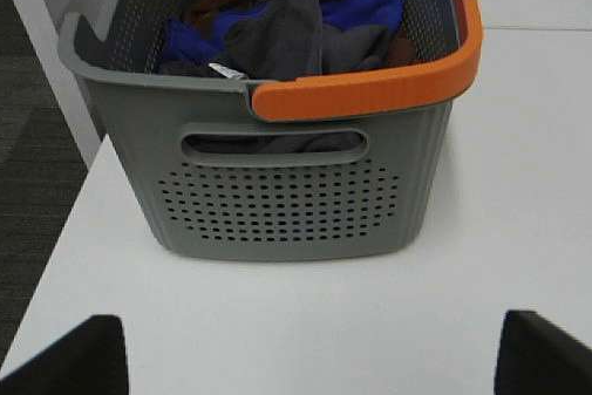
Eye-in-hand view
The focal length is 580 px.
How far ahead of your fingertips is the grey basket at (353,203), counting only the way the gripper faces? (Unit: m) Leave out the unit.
0.291

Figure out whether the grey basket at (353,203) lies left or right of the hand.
right

